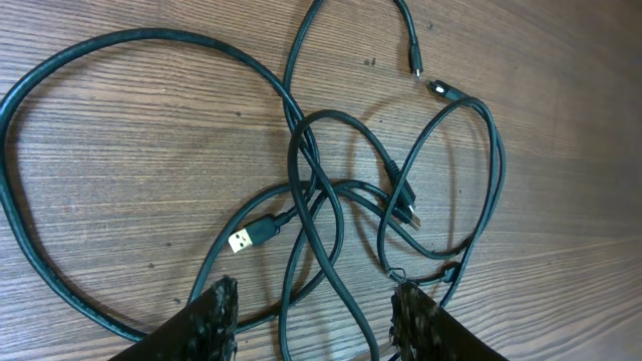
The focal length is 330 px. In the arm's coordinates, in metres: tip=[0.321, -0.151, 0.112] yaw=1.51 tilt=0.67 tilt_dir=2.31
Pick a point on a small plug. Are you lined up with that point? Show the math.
Small plug: at (262, 230)
Going straight down, the gripper lands at: (224, 235)
Error right in the image ≈ 0.023 m
Error up in the image ≈ 0.002 m
Image right, in the arm's axes = (cos(yaw), sin(yaw)) = (cos(1.51), sin(1.51)) = (0.061, 0.998)
Image up, in the arm's axes = (-sin(yaw), cos(yaw)) = (-0.998, 0.061)
Move = error right × image right + error up × image up = 0.023 × (0.061, 0.998) + 0.002 × (-0.998, 0.061) = (-0.001, 0.023) m
New position = tip + move = (0.321, -0.151) + (-0.001, 0.023) = (0.320, -0.128) m
Length of the move = √((-0.001)² + 0.023²) = 0.023 m
Lined up (within 0.02 m)? 0.023 ≥ 0.02, so no
